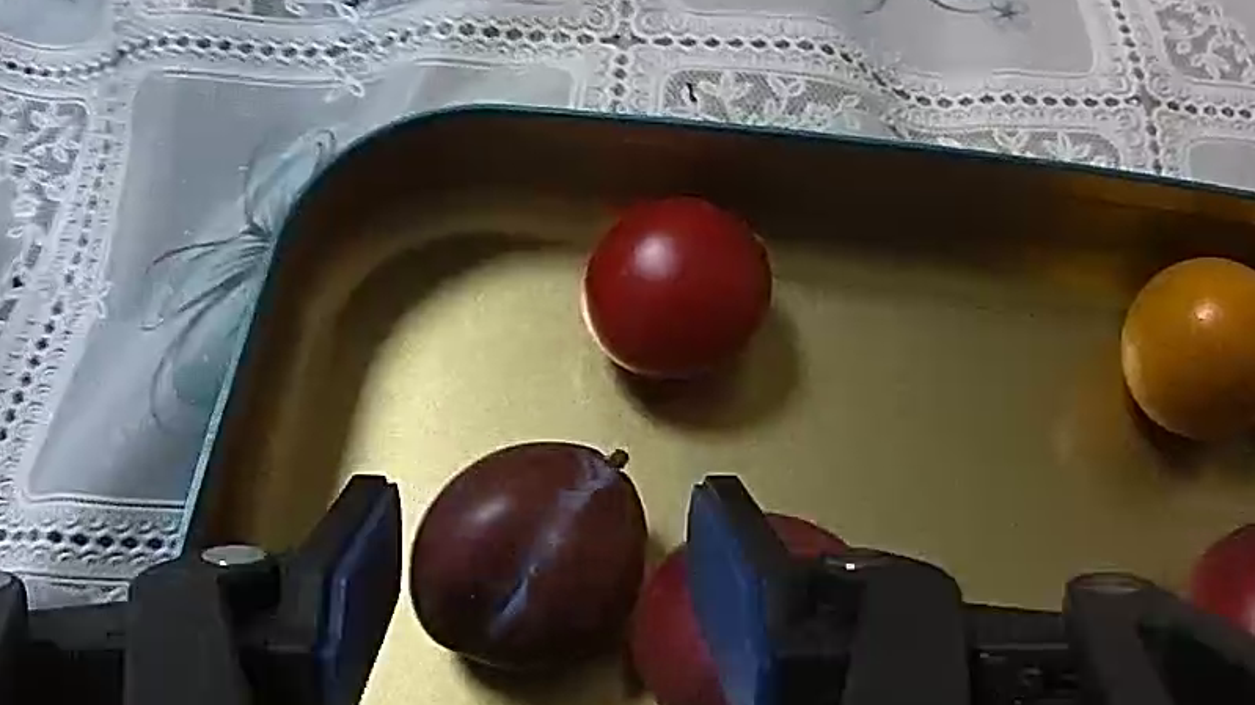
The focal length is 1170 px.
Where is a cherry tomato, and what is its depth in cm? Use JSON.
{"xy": [676, 280], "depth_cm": 21.3}
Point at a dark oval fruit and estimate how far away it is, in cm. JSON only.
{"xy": [526, 556], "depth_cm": 17.7}
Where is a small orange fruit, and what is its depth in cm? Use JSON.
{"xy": [1208, 344], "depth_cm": 20.5}
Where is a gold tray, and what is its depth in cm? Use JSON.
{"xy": [929, 394], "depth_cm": 23.0}
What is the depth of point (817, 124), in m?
0.252
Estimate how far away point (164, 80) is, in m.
0.273
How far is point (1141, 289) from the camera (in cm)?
23.7
